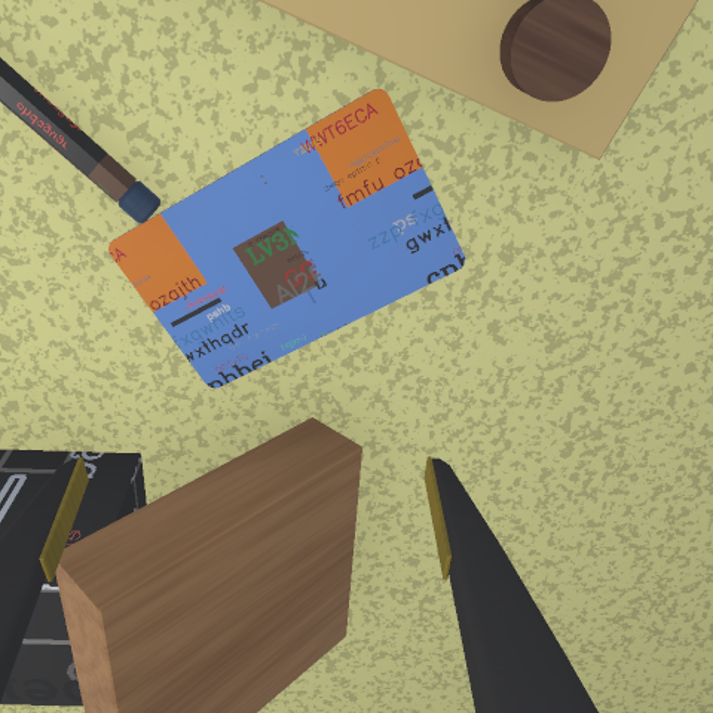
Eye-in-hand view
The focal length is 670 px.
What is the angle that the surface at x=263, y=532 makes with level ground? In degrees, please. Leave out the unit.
45
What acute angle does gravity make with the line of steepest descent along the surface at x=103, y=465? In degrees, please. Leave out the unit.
0
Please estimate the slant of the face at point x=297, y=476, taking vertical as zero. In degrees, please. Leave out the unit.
1
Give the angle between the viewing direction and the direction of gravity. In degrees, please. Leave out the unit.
29
